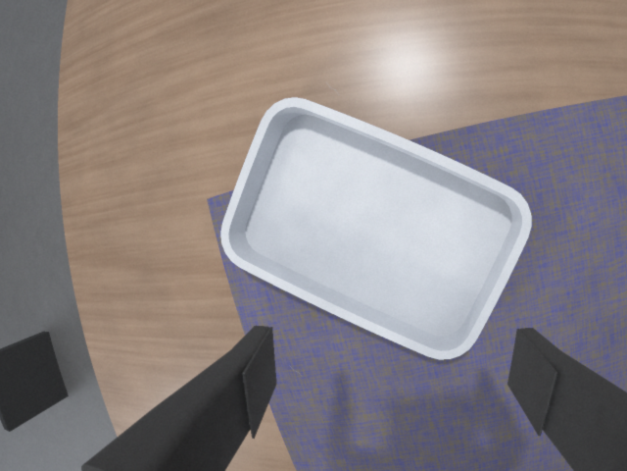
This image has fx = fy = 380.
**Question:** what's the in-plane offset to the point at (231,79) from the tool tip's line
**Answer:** left: 10.9 cm and up: 12.8 cm

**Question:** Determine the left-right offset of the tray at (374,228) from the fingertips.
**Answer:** left: 0.5 cm

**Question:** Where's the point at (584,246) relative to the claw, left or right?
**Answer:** right

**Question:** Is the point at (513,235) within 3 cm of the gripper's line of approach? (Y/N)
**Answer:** N

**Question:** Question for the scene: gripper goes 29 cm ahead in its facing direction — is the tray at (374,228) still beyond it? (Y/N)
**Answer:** N

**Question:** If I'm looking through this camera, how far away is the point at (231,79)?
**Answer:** 25.6 cm

